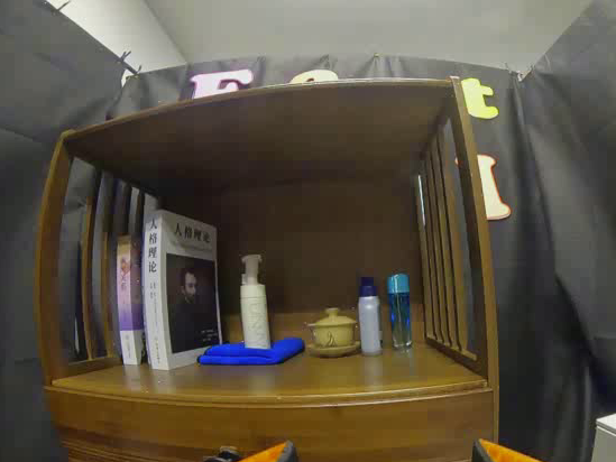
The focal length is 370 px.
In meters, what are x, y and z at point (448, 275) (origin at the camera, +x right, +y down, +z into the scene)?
(0.188, 0.066, 0.466)

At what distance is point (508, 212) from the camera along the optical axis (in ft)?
4.105

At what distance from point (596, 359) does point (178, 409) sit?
3.839 ft

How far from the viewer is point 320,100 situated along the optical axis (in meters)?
0.448

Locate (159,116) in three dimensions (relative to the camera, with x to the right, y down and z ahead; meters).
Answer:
(-0.208, -0.185, 0.455)

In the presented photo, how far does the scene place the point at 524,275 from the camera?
1157 mm

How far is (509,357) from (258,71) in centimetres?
187.7

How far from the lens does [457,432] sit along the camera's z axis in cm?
27.7

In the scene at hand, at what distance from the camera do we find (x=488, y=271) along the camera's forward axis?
12.45 inches

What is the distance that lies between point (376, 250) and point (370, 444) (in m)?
0.469

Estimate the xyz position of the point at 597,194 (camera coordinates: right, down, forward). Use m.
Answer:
(0.922, -0.186, 0.931)

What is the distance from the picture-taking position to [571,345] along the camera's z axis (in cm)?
94.4

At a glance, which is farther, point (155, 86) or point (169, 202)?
point (155, 86)

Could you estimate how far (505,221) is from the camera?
1239 millimetres

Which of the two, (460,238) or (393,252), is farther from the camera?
(393,252)

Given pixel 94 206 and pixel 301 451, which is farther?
pixel 94 206

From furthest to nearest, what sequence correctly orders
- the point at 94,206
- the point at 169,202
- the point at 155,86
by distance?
1. the point at 155,86
2. the point at 169,202
3. the point at 94,206

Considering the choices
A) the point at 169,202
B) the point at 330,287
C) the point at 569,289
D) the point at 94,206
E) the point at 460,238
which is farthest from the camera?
the point at 569,289

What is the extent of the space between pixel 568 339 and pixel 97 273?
1.341 metres

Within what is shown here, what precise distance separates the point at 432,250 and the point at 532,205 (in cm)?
95.3

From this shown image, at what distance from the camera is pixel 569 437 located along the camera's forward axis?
0.823 metres

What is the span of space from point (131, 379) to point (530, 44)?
122.17 inches

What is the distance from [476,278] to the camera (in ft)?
1.086
